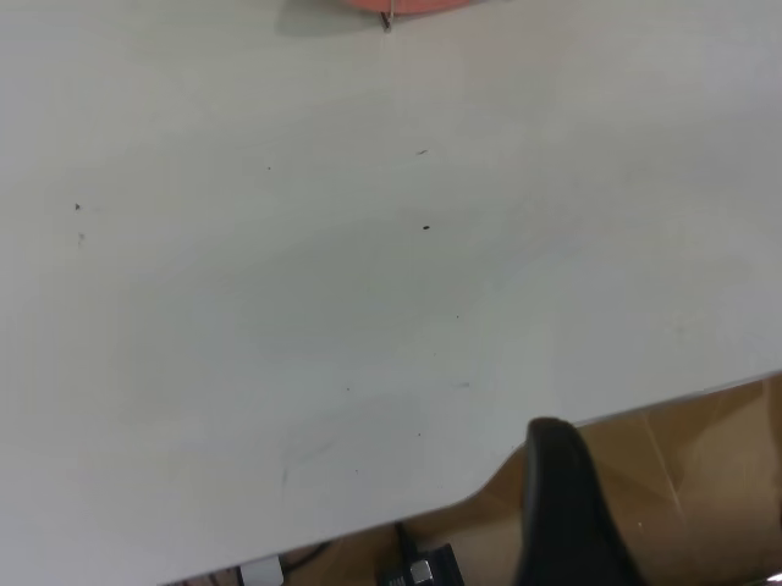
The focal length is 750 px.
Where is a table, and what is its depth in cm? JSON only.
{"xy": [368, 307], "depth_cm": 43.6}
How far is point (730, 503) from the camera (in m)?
1.135
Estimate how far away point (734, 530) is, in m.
1.126
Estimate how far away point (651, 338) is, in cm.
42.6
